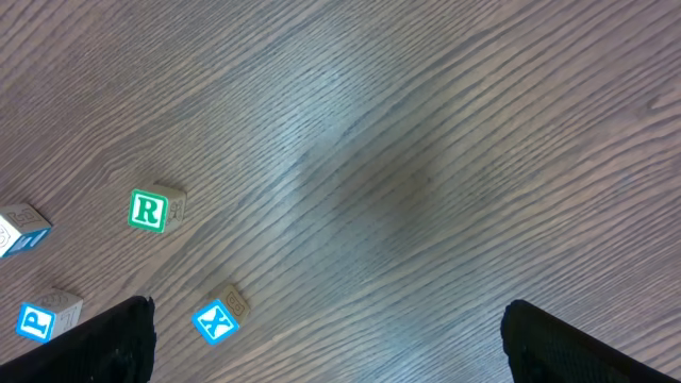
How far would the fingers have to move in a straight line to touch the green-faced cube seen at (160, 201)? Round it. Use a full sentence.

The Euclidean distance from the gripper fingertips to the green-faced cube seen at (160, 201) is 9 inches.

